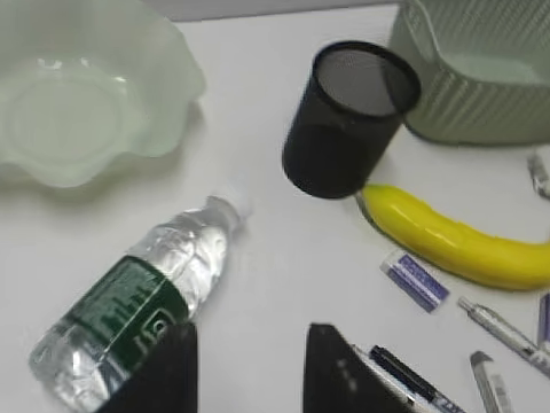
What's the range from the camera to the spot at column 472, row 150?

~546 millimeters

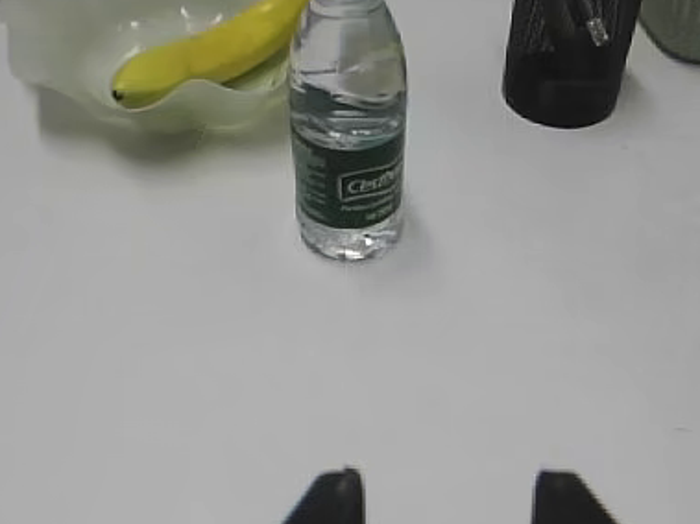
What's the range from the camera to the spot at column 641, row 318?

~470 millimeters

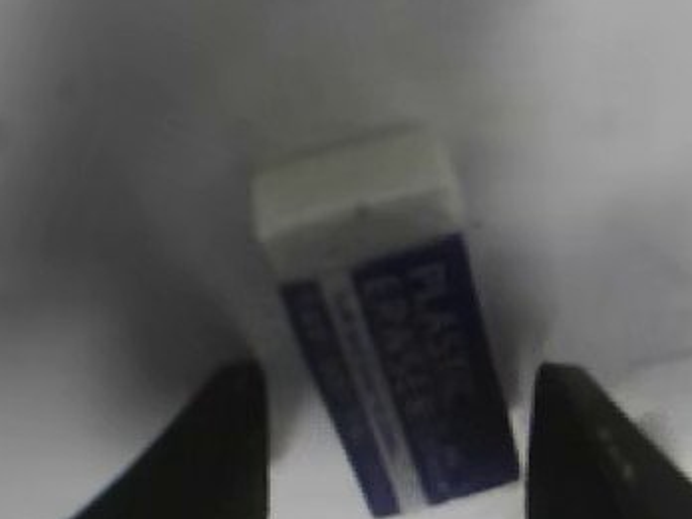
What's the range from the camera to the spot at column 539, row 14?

~95 millimeters

